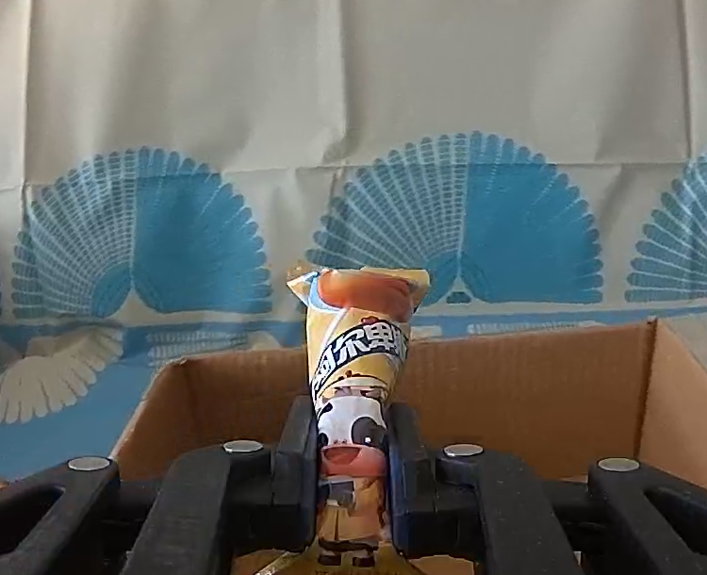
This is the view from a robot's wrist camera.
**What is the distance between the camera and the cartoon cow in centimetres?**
12.2cm

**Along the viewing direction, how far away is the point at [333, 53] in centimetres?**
59.5cm

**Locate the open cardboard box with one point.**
[693, 413]

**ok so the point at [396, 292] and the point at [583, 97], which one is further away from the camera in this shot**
The point at [583, 97]

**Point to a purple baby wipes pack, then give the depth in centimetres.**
Not in frame

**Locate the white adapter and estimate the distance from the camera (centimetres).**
Not in frame

